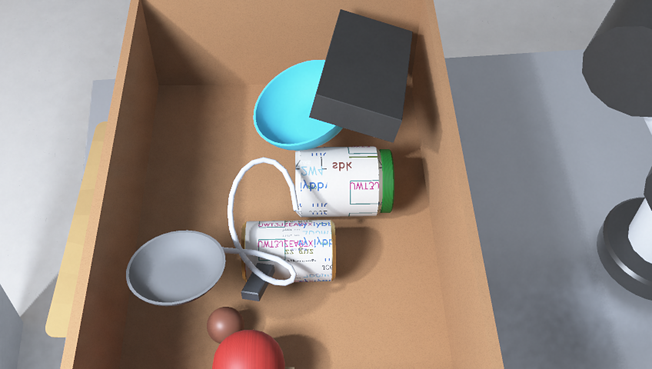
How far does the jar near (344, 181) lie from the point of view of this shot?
0.943 m
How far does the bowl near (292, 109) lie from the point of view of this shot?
1.020 m
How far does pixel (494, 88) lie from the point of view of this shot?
1.166 m
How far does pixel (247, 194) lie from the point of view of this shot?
1.027 m
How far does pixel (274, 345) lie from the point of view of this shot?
0.818 m
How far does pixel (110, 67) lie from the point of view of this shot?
2.219 m
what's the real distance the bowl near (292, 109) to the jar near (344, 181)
0.140 m
